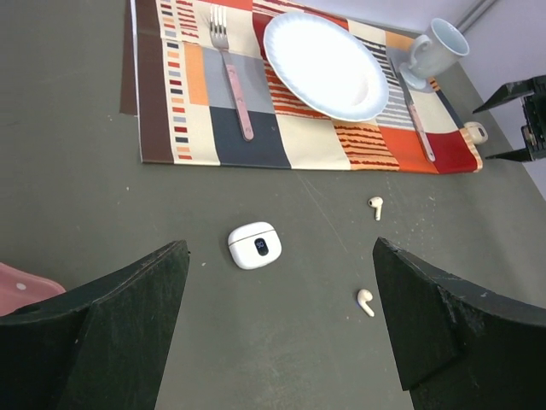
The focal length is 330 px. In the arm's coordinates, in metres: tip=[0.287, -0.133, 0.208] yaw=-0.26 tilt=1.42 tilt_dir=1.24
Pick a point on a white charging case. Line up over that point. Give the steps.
White charging case: pixel (254, 243)
Spot straight below the gripper: (197, 326)
Gap right in the image ~ 0.042 m
Gap up in the image ~ 0.079 m
Image right, in the arm's axes = (cos(yaw), sin(yaw)) = (cos(-0.26), sin(-0.26)) = (0.966, -0.257)
Image up, in the arm's axes = (-sin(yaw), cos(yaw)) = (0.257, 0.966)
Move = gap right * image right + gap up * image up = 0.042 * (0.966, -0.257) + 0.079 * (0.257, 0.966) = (0.061, 0.066) m
Target = tip + move = (0.287, -0.133) + (0.061, 0.066) = (0.348, -0.067) m
Length of the move = sqrt(0.061**2 + 0.066**2) = 0.090 m
Lined up to begin with (within 0.02 m)? 0.090 >= 0.02, so no
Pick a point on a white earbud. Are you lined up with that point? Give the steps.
White earbud: pixel (376, 202)
Spot straight below the gripper: (197, 326)
Gap right in the image ~ 0.215 m
Gap up in the image ~ 0.173 m
Image right, in the arm's axes = (cos(yaw), sin(yaw)) = (cos(-0.26), sin(-0.26)) = (0.966, -0.257)
Image up, in the arm's axes = (-sin(yaw), cos(yaw)) = (0.257, 0.966)
Move = gap right * image right + gap up * image up = 0.215 * (0.966, -0.257) + 0.173 * (0.257, 0.966) = (0.252, 0.112) m
Target = tip + move = (0.287, -0.133) + (0.252, 0.112) = (0.539, -0.021) m
Length of the move = sqrt(0.252**2 + 0.112**2) = 0.276 m
Lined up (within 0.02 m)? 0.276 >= 0.02, so no
